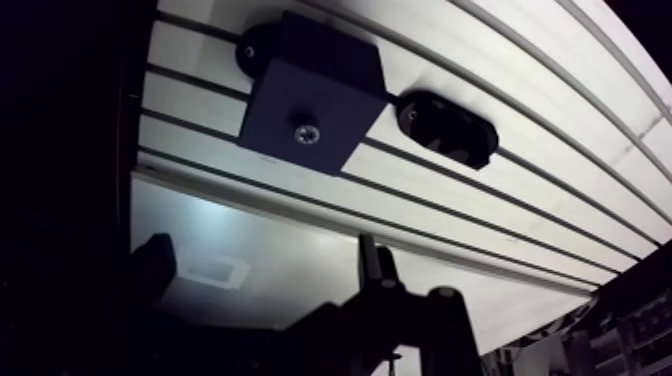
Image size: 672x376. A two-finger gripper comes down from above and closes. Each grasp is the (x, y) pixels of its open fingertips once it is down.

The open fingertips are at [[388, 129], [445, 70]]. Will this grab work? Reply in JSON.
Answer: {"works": false, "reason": "slips"}

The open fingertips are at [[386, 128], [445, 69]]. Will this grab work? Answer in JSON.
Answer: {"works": false, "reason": "slips"}

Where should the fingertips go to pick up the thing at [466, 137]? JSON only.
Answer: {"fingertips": [[426, 152], [485, 101]]}

